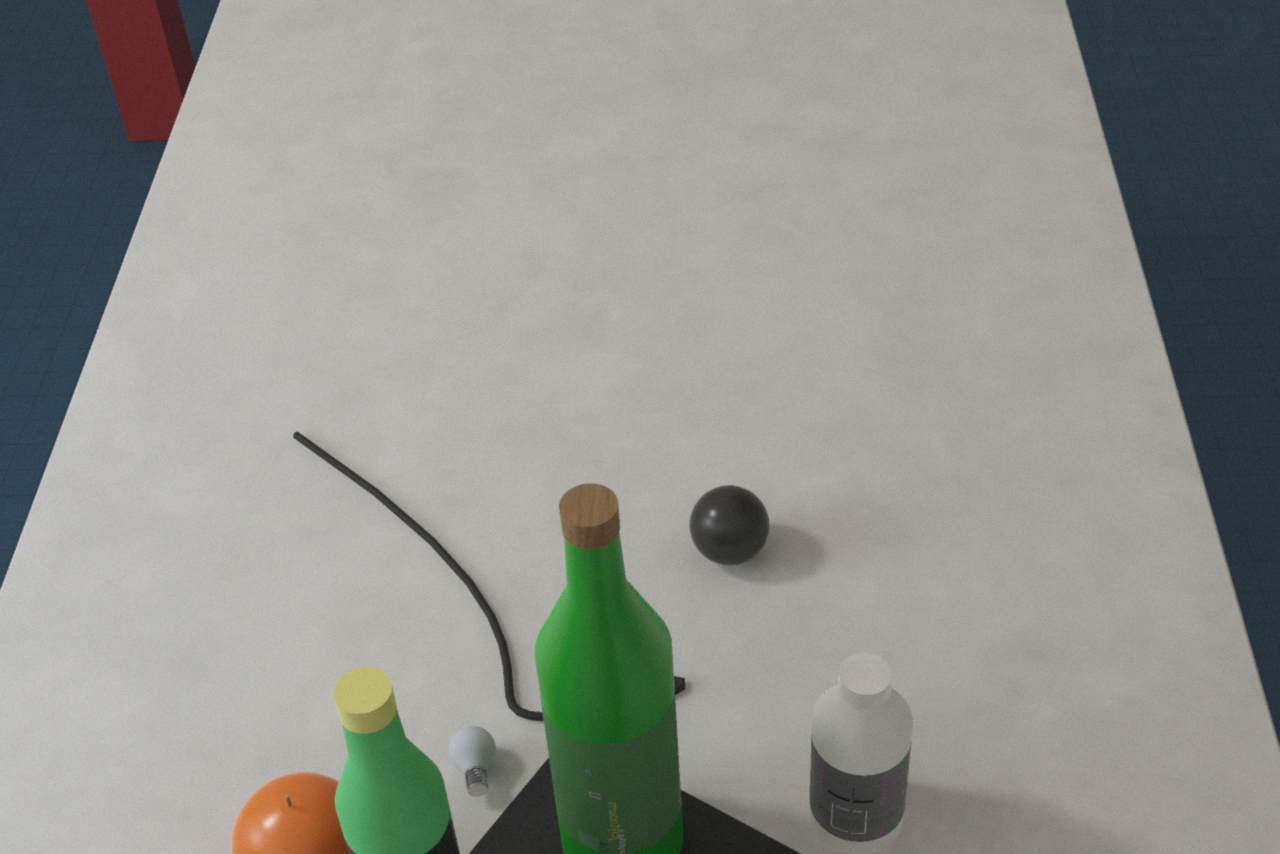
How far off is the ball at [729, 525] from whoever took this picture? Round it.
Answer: The range from the camera to the ball at [729, 525] is 121 cm.
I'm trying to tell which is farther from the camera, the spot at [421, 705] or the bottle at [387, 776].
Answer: Of the spot at [421, 705] and the bottle at [387, 776], the more distant from the viewpoint is the spot at [421, 705].
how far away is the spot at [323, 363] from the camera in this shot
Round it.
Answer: The camera sees the spot at [323, 363] at a depth of 142 cm.
